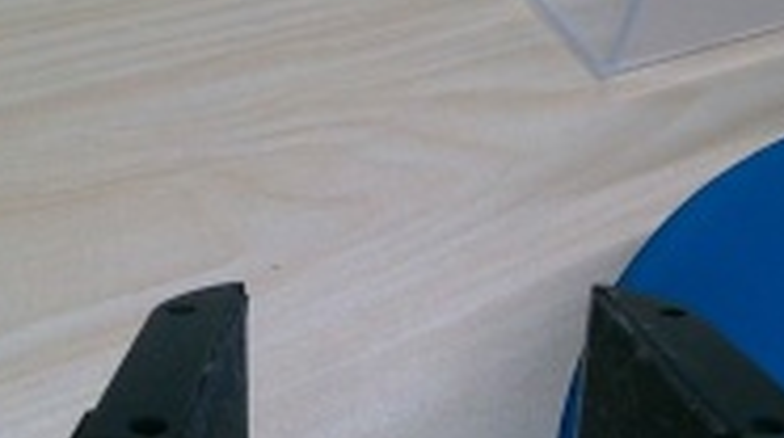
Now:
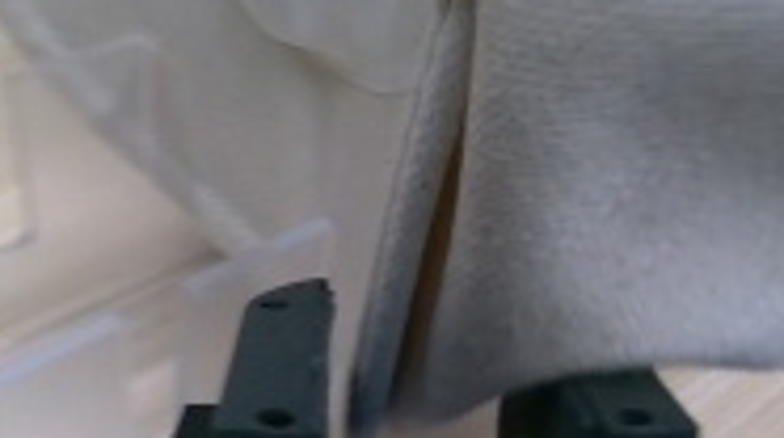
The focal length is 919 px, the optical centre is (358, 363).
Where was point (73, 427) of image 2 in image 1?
out of view
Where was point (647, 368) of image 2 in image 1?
on the gripper
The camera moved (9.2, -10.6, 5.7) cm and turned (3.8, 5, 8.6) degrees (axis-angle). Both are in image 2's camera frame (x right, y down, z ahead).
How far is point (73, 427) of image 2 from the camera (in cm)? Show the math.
Match in image 1: out of view, so can't triangulate
Estimated depth ≈ 14.8 cm
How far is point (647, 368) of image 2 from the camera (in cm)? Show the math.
Match in image 1: it moves with the camera, so can't triangulate
Estimated depth ≈ 9.2 cm
